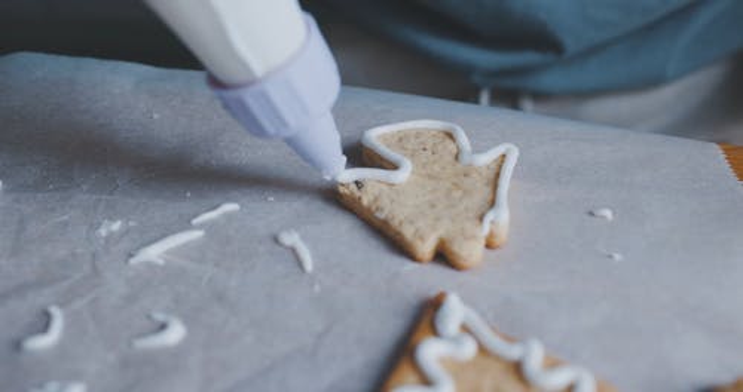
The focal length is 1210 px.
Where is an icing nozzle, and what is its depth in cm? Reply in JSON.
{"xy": [294, 104], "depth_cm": 36.9}
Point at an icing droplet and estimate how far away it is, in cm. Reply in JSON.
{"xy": [164, 334], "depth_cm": 36.0}
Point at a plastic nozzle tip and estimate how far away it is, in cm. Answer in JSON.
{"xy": [320, 146], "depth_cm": 39.3}
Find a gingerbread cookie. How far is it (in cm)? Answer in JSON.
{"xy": [431, 190], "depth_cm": 41.0}
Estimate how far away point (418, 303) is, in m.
0.375
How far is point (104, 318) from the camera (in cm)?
37.1
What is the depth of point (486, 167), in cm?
42.1
